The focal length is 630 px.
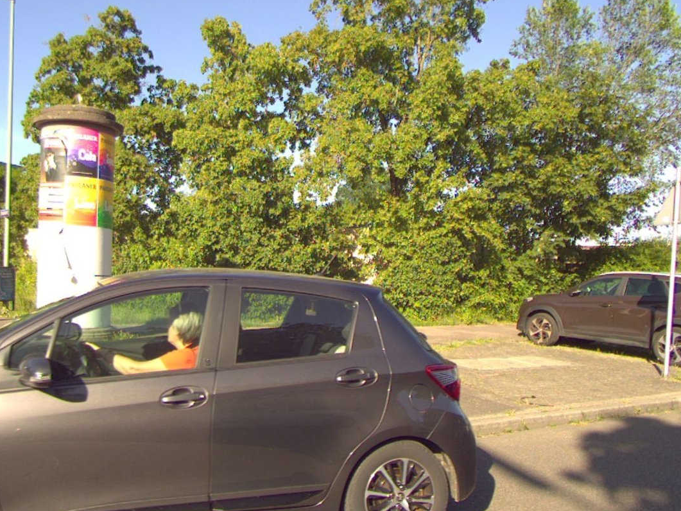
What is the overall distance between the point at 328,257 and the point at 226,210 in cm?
308

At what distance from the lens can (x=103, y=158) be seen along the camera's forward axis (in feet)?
37.0

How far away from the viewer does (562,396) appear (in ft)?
26.1

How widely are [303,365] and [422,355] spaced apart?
736mm

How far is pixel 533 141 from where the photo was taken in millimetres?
20683

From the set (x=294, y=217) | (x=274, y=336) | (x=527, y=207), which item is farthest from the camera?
(x=527, y=207)

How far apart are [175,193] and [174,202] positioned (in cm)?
224

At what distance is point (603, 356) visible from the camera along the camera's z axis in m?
11.8

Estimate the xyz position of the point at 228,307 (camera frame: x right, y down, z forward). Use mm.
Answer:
(-644, 287, 3546)

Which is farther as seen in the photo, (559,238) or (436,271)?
(559,238)

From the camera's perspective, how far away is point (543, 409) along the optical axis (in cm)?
734

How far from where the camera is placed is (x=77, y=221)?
35.5 ft

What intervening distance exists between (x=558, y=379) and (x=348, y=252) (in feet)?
32.3

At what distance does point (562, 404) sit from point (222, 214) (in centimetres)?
1076

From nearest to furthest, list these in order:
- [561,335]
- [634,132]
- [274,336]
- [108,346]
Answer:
[108,346] < [274,336] < [561,335] < [634,132]

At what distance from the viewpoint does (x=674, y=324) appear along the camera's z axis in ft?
40.9

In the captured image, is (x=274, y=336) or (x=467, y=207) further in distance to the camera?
(x=467, y=207)

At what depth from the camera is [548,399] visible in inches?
305

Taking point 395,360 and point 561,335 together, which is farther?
point 561,335

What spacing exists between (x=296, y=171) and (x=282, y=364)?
593 inches

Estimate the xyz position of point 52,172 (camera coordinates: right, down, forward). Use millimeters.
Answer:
(-5165, -1442, 10767)

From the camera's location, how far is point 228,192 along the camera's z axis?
18.3 metres

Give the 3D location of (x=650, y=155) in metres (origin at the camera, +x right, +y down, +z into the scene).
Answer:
(8.91, -2.77, 20.17)
